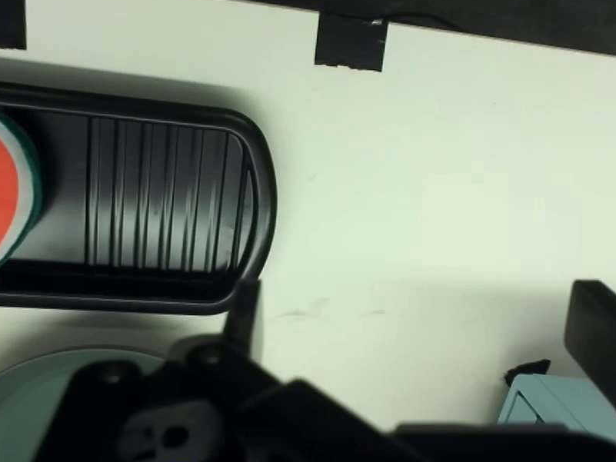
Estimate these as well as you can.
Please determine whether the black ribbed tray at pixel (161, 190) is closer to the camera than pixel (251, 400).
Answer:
nope
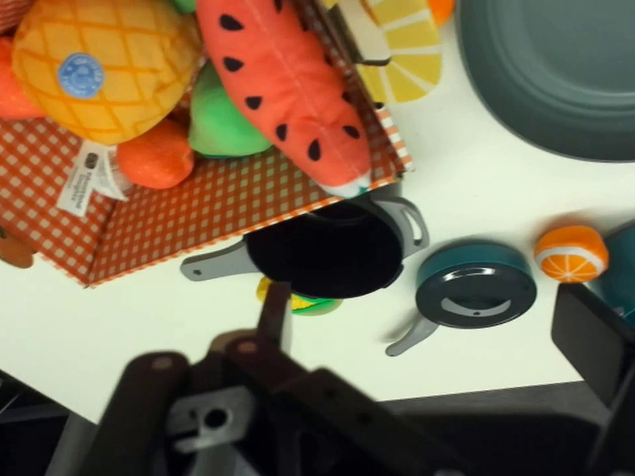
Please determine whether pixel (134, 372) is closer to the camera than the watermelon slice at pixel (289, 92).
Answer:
yep
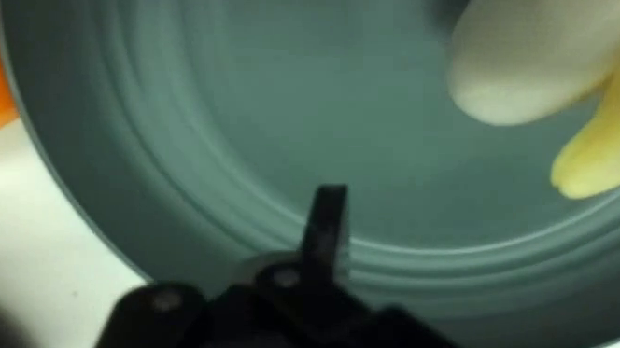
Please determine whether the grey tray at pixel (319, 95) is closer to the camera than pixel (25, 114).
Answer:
nope
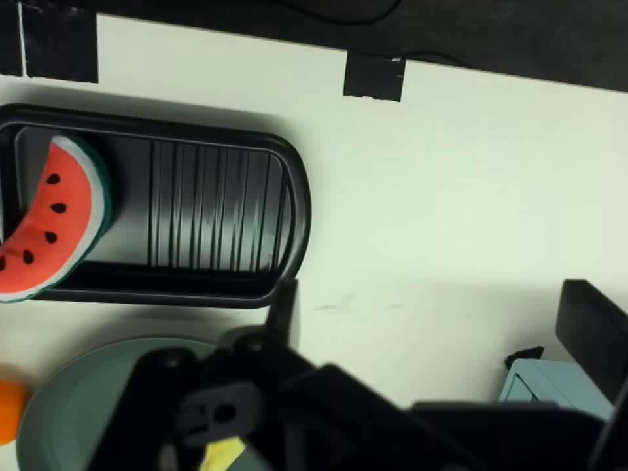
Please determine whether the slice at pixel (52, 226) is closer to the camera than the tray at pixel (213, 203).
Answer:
yep
